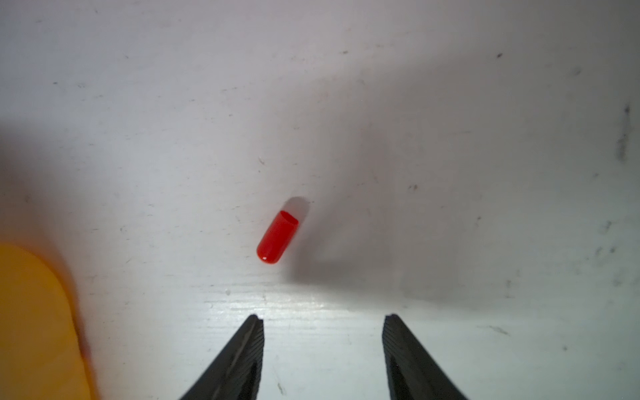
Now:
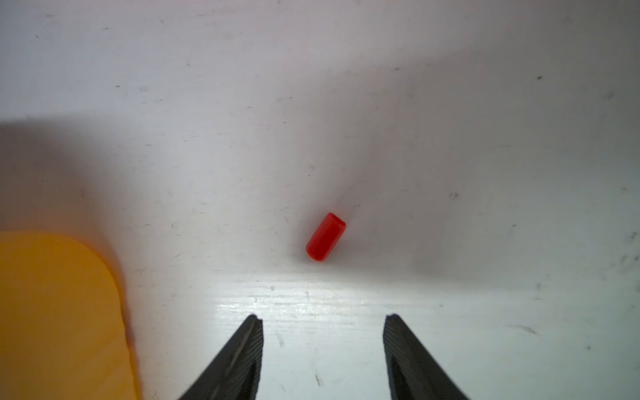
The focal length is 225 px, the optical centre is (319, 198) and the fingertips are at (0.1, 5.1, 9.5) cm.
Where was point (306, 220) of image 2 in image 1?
[258, 220]
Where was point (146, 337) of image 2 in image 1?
[102, 347]
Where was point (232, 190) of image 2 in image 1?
[179, 189]
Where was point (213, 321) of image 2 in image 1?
[169, 329]
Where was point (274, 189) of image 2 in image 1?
[223, 187]
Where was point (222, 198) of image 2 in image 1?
[170, 198]
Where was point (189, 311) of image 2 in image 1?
[144, 319]
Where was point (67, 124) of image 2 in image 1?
[6, 125]
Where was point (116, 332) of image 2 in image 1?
[67, 342]
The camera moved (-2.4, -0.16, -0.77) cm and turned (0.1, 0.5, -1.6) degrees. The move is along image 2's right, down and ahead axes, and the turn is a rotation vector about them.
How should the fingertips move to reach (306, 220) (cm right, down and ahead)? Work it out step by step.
Match in image 1: (258, 220)
Lens distortion: small
Corrected for the turn = (258, 220) rotated by (-0.1, -0.5, 1.6) degrees = (255, 219)
Shift in x = 255 − 306 = -51 px
Pixels from centre = 255 − 319 = -64 px
Depth = (focal length × move right − pixels from centre × move ahead) ÷ shift = (225 × (-2.4) − (-64) × (-0.77)) ÷ (-51) = (-540 − 49.28) ÷ (-51) = -589.28 ÷ (-51) = 11.6 cm
Right of the camera = (x − centre x) × depth ÷ focal length = (306 − 319) × 11.6 ÷ 225 = -0.7 cm
Down from the camera = (y − centre y) × depth ÷ focal length = (220 − 198) × 11.6 ÷ 225 = 1.1 cm
From the fingertips = (right, down, depth) − fingertips = (-0.7, 1.1, 11.6) − (0.1, 5.1, 9.5) = (-0.8, -4.0, 2.1) cm
Between the fingers? no
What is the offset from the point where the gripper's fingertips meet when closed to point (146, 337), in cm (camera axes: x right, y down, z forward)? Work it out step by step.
Match in image 1: (102, 347)
Lens distortion: small
Corrected for the turn = (102, 347) rotated by (-0.1, -0.5, 1.6) degrees = (94, 343)
Shift in x = 94 − 146 = -52 px
Pixels from centre = 94 − 319 = -225 px
Depth = (focal length × move right − pixels from centre × move ahead) ÷ shift = (225 × (-2.4) − (-225) × (-0.77)) ÷ (-52) = (-540 − 173.25) ÷ (-52) = -713.25 ÷ (-52) = 13.7 cm
Right of the camera ≈ -10.6 cm
Down from the camera ≈ 7.9 cm
From the fingertips = (right, down, depth) − fingertips = (-10.6, 7.9, 13.7) − (0.1, 5.1, 9.5) = (-10.7, 2.8, 4.2) cm
Between the fingers? no
